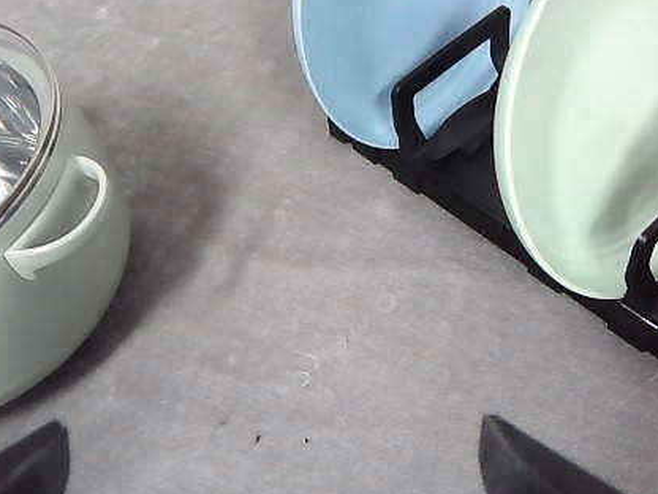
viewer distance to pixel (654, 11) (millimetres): 412
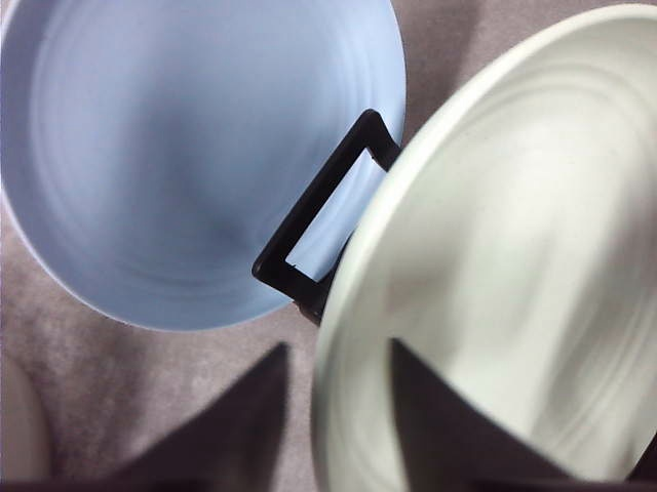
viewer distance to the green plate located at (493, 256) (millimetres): 157
